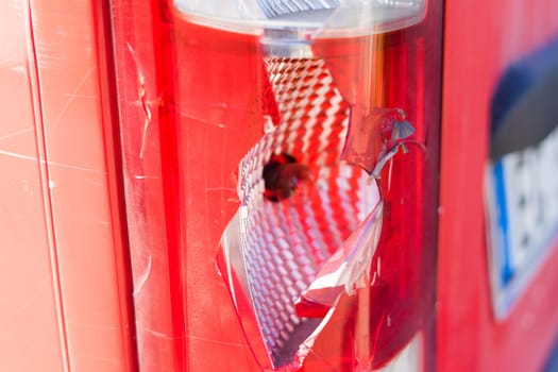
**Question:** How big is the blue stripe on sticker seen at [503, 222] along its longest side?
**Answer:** Approx. 9.8 centimetres.

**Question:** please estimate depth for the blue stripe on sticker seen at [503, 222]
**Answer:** Approx. 86.8 centimetres.

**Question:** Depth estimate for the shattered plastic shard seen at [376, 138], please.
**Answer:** Approx. 64.3 centimetres.

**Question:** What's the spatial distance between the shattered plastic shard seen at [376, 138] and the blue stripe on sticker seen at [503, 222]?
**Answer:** Approx. 26.3 centimetres.

